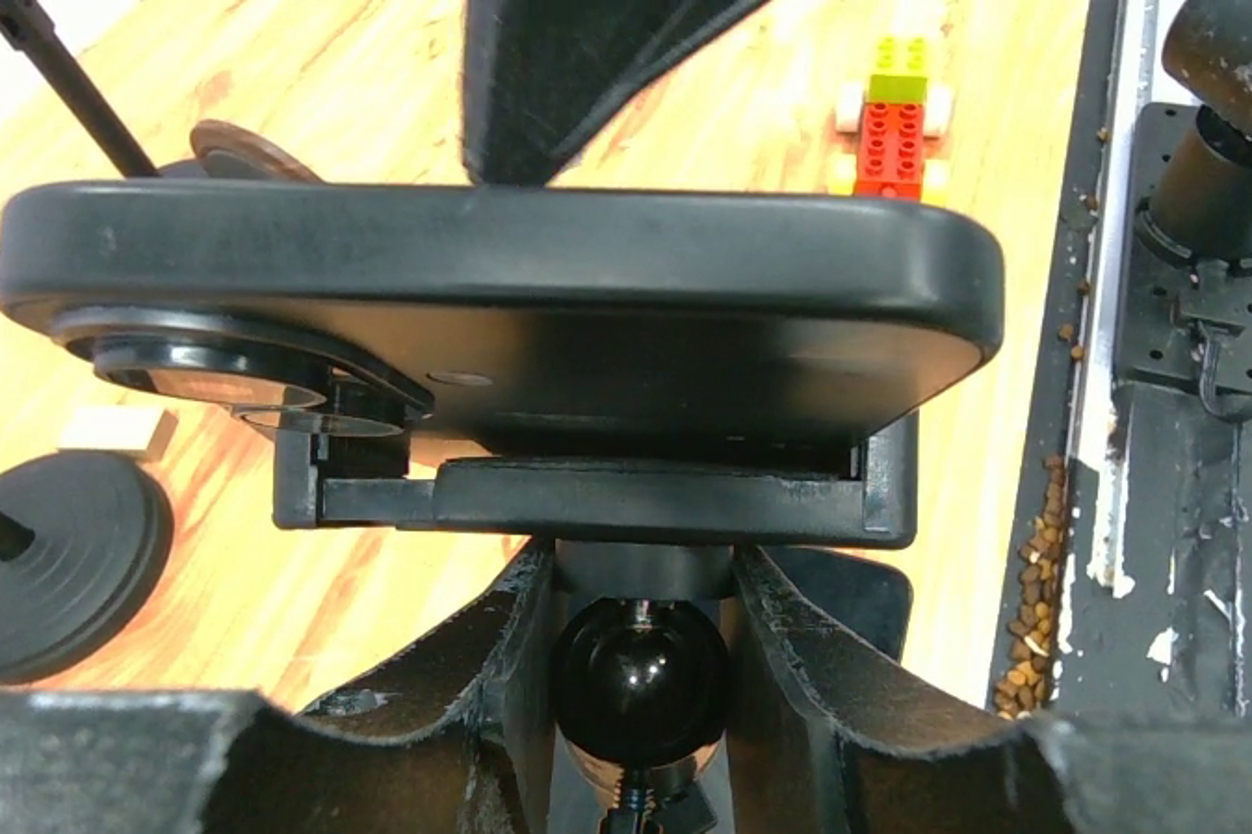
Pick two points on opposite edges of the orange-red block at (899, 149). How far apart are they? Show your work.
Actual span ≈ 3.3 cm
Opposite edges: (859, 148), (922, 151)
Apparent span = sqrt((922 - 859)^2 + (151 - 148)^2) = 63 px
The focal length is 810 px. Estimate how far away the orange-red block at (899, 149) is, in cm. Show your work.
Depth = focal length * actual span / apparent span = 810 * 3.3 / 63 = 42.4 cm
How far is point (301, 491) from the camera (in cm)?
11.9
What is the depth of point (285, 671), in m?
0.333
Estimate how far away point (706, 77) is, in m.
0.517
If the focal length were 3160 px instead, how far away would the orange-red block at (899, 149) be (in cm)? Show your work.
Depth = focal length * actual span / apparent span = 3160 * 3.3 / 63 = 165.5 cm
